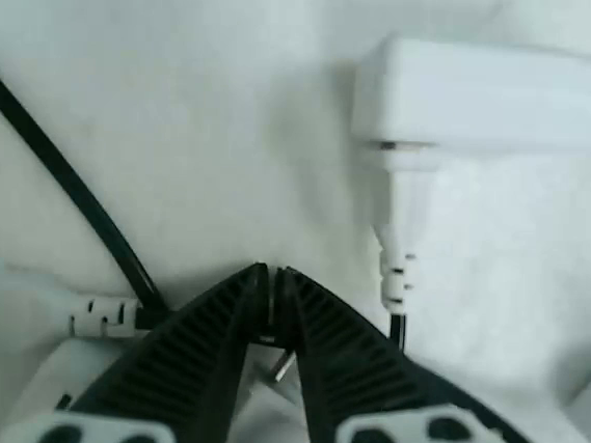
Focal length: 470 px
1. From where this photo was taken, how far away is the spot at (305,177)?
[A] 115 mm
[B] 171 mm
[A] 115 mm
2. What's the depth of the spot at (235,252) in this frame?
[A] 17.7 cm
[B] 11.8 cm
[B] 11.8 cm
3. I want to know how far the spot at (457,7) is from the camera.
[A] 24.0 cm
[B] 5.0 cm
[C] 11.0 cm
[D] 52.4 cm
[C] 11.0 cm
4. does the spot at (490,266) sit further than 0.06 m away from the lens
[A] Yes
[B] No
[A] Yes
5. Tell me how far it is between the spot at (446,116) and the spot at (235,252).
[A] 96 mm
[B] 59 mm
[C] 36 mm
[B] 59 mm
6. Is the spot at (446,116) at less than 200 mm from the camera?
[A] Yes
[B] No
[A] Yes
